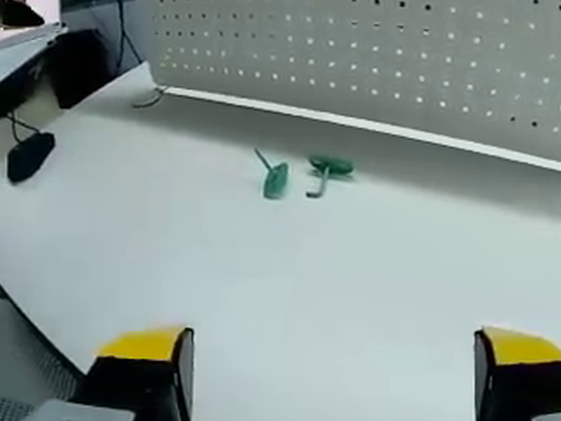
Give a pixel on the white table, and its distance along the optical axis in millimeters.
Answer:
(447, 307), 239 millimeters

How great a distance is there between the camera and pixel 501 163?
342 mm

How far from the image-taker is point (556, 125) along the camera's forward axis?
11.43 inches

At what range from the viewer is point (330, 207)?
329 mm

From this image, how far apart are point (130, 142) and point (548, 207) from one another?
0.499 meters

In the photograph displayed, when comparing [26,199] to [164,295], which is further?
[26,199]

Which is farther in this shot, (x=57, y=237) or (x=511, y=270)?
(x=57, y=237)

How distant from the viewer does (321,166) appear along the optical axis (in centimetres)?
36.2

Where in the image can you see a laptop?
[14, 59]

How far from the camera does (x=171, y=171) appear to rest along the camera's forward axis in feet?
1.300

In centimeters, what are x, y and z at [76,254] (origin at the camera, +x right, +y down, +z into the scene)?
(-20.0, 4.8, 31.7)

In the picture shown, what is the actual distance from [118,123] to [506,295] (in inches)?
20.83

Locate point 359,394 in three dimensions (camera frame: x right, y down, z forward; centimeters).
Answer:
(4.6, 11.7, 20.6)

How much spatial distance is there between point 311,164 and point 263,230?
0.093 meters

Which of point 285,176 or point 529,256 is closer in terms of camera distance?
point 529,256

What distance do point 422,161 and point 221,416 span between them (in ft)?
1.001

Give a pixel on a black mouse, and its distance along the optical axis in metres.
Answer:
[33, 156], 0.438 metres

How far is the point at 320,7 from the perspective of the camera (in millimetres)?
341

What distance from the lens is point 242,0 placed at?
37.8 centimetres

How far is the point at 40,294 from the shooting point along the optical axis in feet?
0.933
